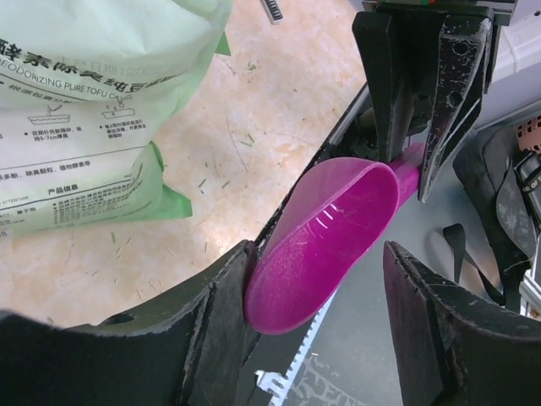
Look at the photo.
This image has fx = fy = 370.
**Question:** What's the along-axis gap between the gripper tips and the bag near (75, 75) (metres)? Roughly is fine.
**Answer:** 0.11 metres.

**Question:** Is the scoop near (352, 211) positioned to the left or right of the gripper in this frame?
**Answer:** Right.

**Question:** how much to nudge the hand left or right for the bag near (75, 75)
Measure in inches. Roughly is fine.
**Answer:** 6 inches left.

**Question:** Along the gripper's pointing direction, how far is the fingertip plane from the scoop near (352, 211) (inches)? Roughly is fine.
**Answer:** 2 inches.

